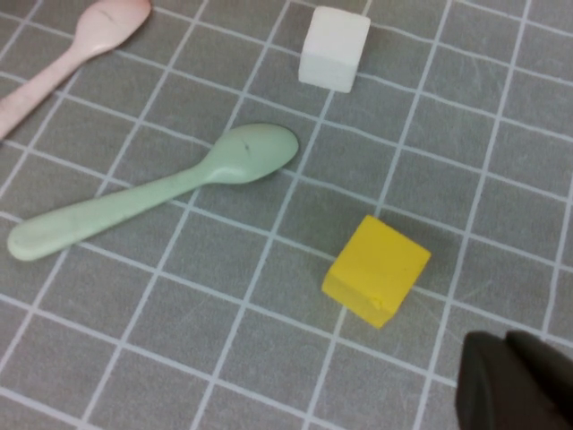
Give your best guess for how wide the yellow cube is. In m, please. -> 0.034
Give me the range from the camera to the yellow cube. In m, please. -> 0.247
